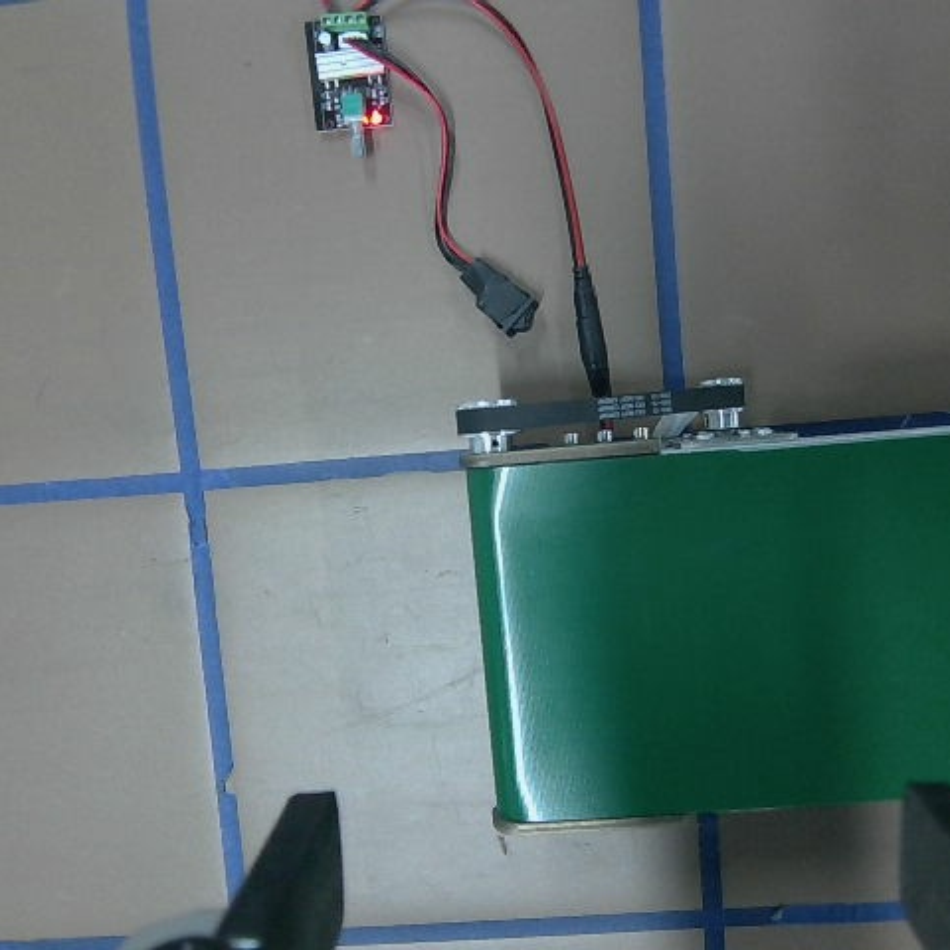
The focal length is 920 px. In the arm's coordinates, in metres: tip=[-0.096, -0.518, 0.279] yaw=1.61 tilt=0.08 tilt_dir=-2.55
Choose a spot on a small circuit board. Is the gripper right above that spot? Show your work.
Small circuit board: pixel (349, 80)
Spot straight below the gripper: (598, 595)
Offset right in the picture ≈ -0.109 m
Offset up in the picture ≈ 0.230 m
Picture right, in the arm's axes = (cos(yaw), sin(yaw)) = (cos(1.61), sin(1.61)) = (-0.039, 0.999)
Picture up, in the arm's axes = (-sin(yaw), cos(yaw)) = (-0.999, -0.039)
Move = offset right · picture right + offset up · picture up = -0.109 · (-0.039, 0.999) + 0.230 · (-0.999, -0.039) = (-0.226, -0.118) m
Goal = tip + move = (-0.096, -0.518) + (-0.226, -0.118) = (-0.322, -0.636) m
Length of the move = √((-0.226)² + (-0.118)²) = 0.255 m
Lined up (within 0.02 m)? 0.255 ≥ 0.02, so no
